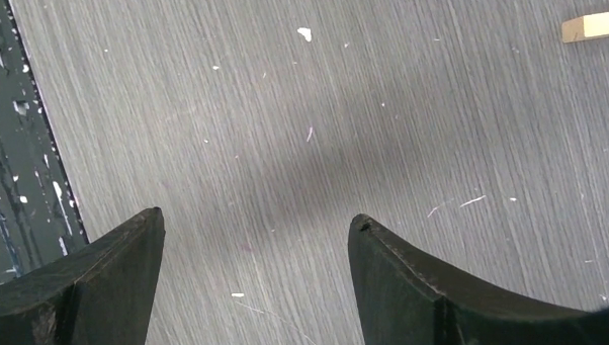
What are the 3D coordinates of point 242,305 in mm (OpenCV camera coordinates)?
(-45, 94, 309)

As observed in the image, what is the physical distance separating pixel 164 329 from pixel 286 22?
0.233 metres

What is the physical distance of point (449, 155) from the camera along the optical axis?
290 mm

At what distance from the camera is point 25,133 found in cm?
29.6

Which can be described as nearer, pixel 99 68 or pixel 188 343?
pixel 99 68

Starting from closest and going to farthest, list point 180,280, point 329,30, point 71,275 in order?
point 71,275
point 329,30
point 180,280

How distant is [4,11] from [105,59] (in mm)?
82

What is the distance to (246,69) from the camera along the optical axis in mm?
287

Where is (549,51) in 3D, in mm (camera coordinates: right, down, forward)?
(149, -74, 280)

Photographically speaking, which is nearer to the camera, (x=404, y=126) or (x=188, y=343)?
(x=404, y=126)

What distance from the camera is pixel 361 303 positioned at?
0.439 feet

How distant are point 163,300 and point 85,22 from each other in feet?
0.668

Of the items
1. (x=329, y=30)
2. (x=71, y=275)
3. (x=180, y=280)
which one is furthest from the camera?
(x=180, y=280)

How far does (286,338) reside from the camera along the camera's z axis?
31.1 cm

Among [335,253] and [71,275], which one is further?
[335,253]

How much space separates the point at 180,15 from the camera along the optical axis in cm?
28.3

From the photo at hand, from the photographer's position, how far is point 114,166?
0.978ft

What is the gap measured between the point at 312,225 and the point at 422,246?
7.4cm

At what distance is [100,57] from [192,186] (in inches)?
4.31

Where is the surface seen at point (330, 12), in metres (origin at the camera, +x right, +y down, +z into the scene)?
(0.016, -0.102, 0.280)

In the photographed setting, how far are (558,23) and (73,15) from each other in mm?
313

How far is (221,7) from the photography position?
28.2 centimetres

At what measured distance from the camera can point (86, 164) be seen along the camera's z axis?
11.74 inches
